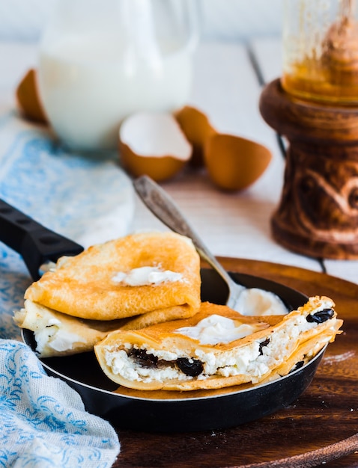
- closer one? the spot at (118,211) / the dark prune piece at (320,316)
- The dark prune piece at (320,316)
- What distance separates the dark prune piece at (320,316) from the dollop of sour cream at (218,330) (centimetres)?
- Approximately 5.1cm
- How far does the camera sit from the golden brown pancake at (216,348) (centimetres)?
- Approximately 54.5cm
